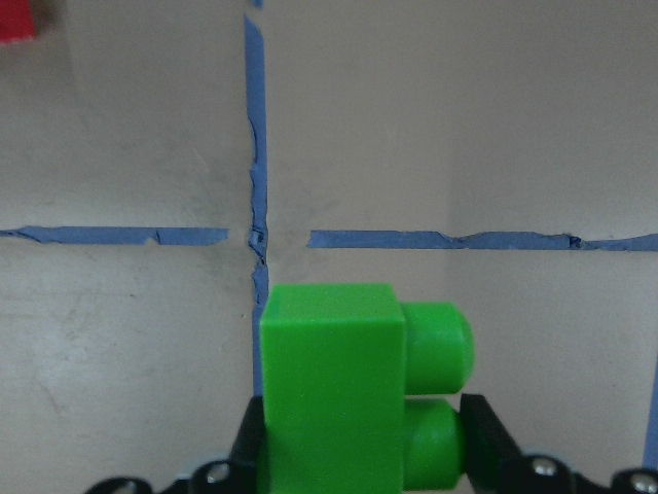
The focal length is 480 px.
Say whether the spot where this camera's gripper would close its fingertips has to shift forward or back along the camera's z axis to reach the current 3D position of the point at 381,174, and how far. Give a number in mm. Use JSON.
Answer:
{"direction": "forward", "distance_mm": 102}

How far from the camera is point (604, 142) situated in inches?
10.18

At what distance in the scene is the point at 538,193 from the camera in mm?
264

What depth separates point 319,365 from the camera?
12.6cm

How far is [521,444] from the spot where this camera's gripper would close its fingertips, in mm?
178

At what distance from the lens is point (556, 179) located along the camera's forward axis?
0.26m

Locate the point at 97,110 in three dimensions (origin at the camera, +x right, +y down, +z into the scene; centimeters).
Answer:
(-12.9, -7.2, 25.7)

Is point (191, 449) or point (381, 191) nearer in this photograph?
point (381, 191)

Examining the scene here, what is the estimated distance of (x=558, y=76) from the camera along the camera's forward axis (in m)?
0.25

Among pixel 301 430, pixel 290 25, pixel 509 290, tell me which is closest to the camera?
pixel 301 430

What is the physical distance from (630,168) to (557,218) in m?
0.05

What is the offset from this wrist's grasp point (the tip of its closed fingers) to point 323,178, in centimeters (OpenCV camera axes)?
(-1.7, -9.6, 10.3)

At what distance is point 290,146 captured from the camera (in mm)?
260

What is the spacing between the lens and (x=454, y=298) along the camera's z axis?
274mm

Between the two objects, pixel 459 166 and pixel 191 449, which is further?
pixel 191 449

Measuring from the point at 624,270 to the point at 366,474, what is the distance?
0.21 meters

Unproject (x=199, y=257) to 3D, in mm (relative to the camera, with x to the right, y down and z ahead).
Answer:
(-77, 8, 271)

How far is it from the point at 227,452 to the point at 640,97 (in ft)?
1.02

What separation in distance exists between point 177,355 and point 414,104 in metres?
0.20

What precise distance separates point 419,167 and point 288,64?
0.294 ft

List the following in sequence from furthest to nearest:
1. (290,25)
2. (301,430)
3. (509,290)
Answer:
(509,290) > (290,25) > (301,430)

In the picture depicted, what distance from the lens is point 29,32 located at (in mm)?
242

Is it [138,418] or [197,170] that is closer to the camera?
[197,170]

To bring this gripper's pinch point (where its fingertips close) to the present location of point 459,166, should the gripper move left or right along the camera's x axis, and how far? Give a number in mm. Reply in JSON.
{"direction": "right", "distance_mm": 57}

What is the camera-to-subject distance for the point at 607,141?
258 millimetres

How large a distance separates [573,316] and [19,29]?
33.6cm

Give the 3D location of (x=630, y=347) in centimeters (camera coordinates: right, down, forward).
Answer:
(17.4, 6.1, 27.9)
